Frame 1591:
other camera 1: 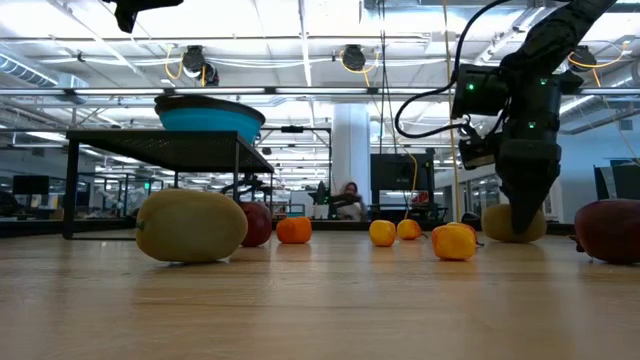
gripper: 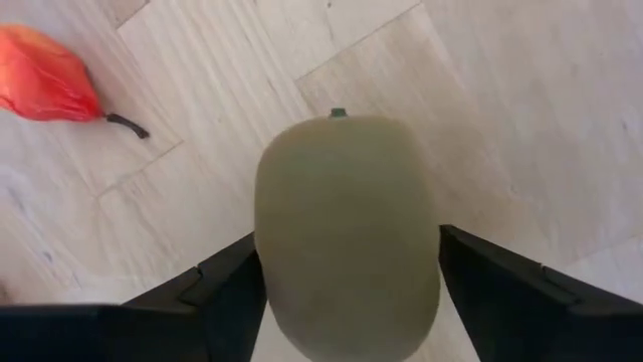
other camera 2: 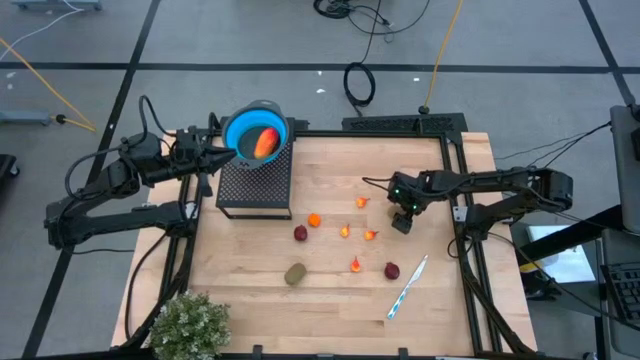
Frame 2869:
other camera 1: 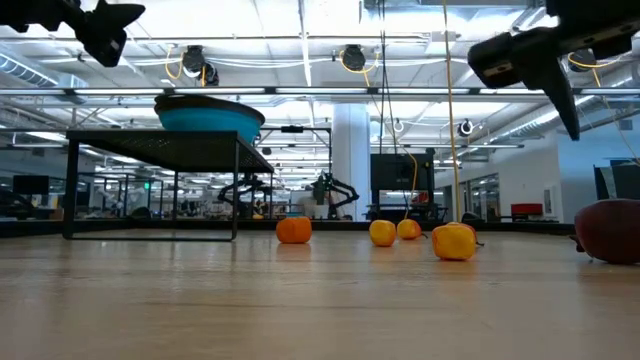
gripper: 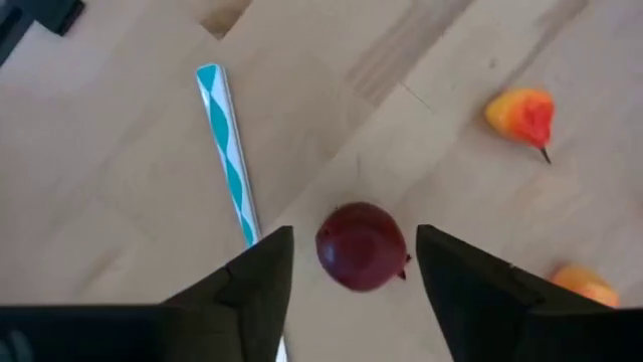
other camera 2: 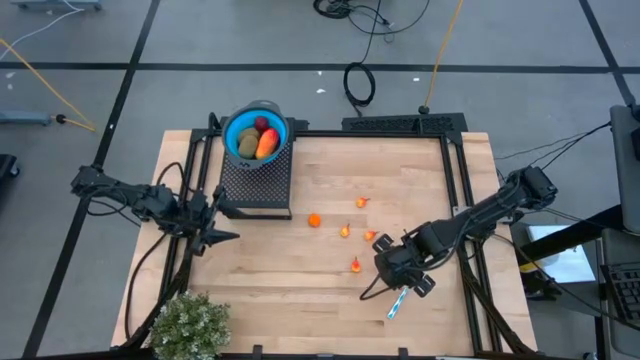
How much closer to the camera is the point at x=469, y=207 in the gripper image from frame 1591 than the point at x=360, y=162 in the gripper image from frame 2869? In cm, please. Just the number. 8.2
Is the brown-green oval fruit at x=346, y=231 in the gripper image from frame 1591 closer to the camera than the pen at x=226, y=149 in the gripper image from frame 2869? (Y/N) Y
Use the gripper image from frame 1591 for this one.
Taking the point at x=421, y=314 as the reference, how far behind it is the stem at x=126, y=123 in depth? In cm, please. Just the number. 4.1
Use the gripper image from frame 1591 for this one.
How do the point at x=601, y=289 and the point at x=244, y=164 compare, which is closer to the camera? point at x=601, y=289
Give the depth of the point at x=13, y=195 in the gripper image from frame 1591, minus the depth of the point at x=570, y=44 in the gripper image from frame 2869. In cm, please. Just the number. -4.3
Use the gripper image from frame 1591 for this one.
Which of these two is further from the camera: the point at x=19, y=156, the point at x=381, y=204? point at x=19, y=156
